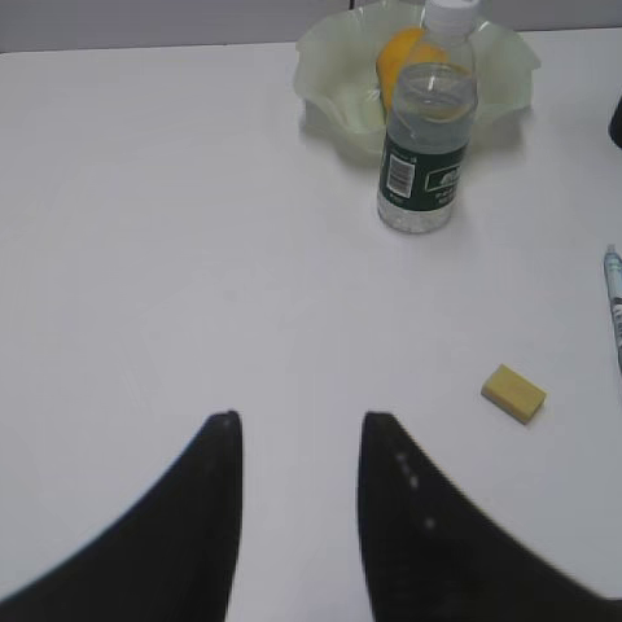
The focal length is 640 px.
What's the eraser at (513, 394)'s width? In m, please. Number only.
Answer:
0.023
Which one's nearer, the pen at (617, 277) or the eraser at (513, 394)?
Answer:
eraser
Estimate the distance between the camera and the white cap at (454, 20). In m, please. Number only.
Answer:
0.381
the depth at the bottle at (436, 90)? In m, please. Number only.
Answer:
0.412
Checking: how far is the bottle at (436, 90) from the eraser at (513, 394)? In m, please. Number only.
Answer:
0.197
